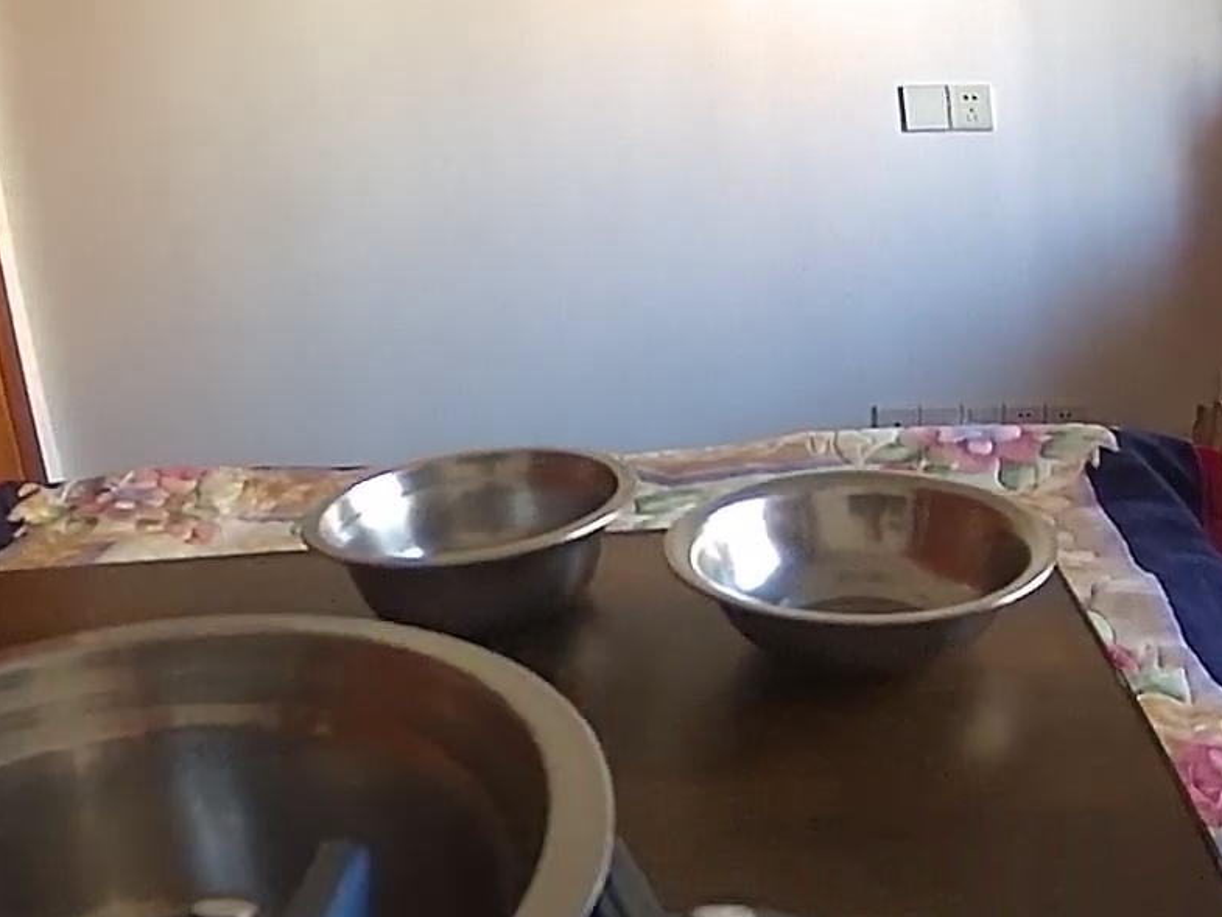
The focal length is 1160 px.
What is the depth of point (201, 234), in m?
2.071
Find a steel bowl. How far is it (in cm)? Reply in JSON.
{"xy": [878, 575], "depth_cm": 37.9}
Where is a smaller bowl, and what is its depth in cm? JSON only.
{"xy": [489, 575], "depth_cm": 38.0}
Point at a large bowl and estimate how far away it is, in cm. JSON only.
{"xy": [49, 799], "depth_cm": 18.5}
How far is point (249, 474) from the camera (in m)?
1.492
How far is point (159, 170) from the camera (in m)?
2.036
